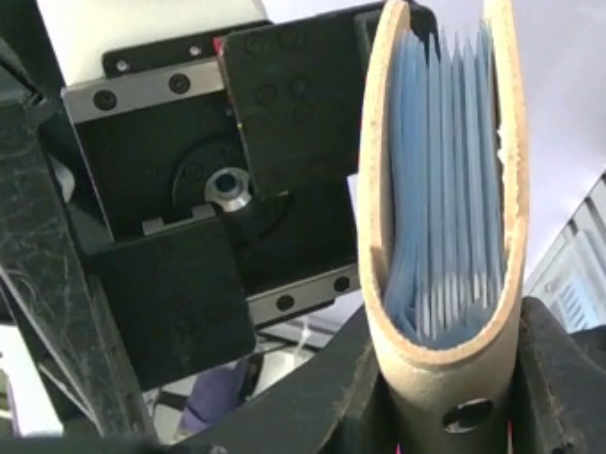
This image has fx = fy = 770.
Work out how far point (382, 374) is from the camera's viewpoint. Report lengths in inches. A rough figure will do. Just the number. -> 4
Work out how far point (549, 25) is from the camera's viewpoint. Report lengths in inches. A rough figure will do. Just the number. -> 24
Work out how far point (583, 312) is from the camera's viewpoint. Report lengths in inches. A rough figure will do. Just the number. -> 26
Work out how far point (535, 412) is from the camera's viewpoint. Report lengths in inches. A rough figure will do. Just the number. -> 4
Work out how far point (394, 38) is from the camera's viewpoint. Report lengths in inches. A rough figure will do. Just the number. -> 4
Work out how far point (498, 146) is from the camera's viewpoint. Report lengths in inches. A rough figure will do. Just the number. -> 4
